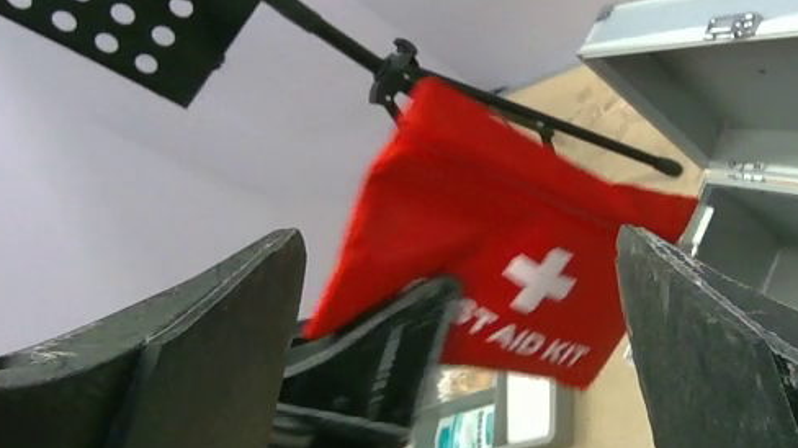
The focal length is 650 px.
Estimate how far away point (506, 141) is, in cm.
29.5
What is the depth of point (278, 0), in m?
0.609
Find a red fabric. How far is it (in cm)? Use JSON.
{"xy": [461, 197], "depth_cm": 29.2}
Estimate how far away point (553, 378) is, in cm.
34.5
